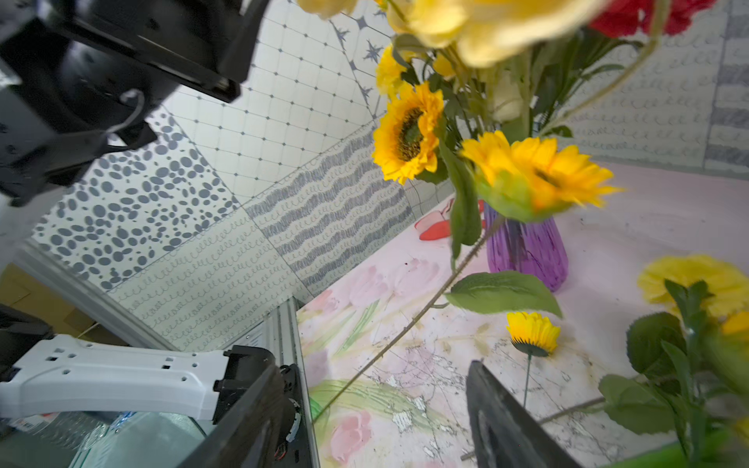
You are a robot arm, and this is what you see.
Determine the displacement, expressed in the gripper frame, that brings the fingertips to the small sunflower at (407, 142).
Right: 3.2 cm / up: 4.5 cm / forward: 19.6 cm.
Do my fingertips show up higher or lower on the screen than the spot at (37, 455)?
Higher.
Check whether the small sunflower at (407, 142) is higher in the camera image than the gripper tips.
Yes.
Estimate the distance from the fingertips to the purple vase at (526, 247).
32.8 cm.
